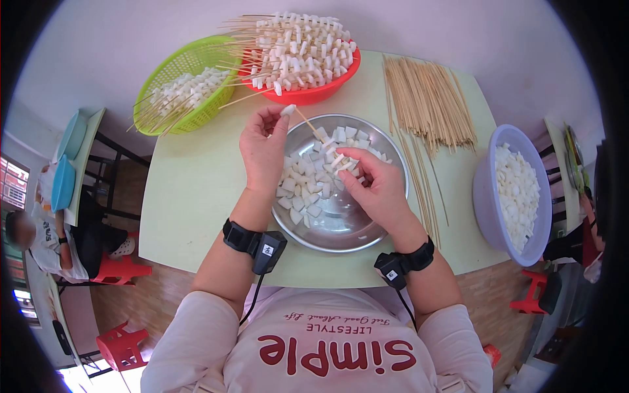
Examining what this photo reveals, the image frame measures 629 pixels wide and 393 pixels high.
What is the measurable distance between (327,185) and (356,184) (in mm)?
95

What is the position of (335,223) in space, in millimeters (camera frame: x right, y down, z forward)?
(56, 58, 349)

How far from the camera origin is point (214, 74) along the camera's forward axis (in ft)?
1.240

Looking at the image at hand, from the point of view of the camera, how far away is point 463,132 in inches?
13.36

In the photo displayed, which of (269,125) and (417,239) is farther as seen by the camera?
(269,125)

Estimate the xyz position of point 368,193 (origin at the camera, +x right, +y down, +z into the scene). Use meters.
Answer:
(0.085, 0.004, 0.254)

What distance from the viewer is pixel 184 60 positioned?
0.415 m

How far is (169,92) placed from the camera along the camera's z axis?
33.0 cm

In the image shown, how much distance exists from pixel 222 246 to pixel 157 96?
17.08 inches

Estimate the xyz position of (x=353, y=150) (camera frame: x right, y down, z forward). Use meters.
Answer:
(0.068, -0.054, 0.265)

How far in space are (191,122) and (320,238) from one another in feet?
1.135

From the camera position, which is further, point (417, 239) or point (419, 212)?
point (419, 212)

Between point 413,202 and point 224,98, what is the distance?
446 millimetres

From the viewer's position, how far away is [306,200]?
0.352m

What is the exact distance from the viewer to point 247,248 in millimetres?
280

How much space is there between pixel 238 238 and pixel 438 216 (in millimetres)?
365

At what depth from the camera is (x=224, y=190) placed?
366mm

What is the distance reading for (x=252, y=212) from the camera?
274 mm

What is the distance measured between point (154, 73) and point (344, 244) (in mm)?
625

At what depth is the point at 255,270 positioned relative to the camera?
0.911 feet
